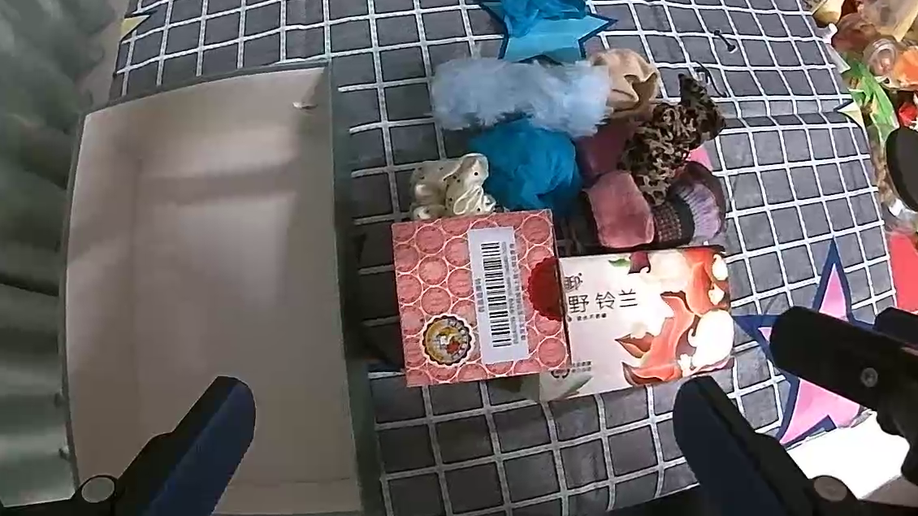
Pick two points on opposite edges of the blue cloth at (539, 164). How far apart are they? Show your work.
True size: about 7.2 cm
Opposite edges: (485, 185), (576, 150)
Size in pixels = sqrt((576 - 485)^2 + (185 - 150)^2) = 97 px
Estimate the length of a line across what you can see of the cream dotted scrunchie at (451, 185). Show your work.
True size: about 5.1 cm
Opposite edges: (413, 192), (484, 183)
Size in pixels = sqrt((484 - 413)^2 + (192 - 183)^2) = 72 px
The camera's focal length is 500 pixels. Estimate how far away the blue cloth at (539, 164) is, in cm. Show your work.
Distance from the camera = focal length * true size / size in pixels = 500 * 7.2 / 97 = 37.1 cm
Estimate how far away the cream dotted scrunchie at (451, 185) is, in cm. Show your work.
Distance from the camera = focal length * true size / size in pixels = 500 * 5.1 / 72 = 35.4 cm
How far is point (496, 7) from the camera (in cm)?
43.2
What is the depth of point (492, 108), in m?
0.351
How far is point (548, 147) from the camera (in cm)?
34.8
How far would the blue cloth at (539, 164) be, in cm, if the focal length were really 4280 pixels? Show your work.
Distance from the camera = focal length * true size / size in pixels = 4280 * 7.2 / 97 = 317.7 cm
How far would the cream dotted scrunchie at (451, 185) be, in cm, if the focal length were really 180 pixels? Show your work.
Distance from the camera = focal length * true size / size in pixels = 180 * 5.1 / 72 = 12.7 cm
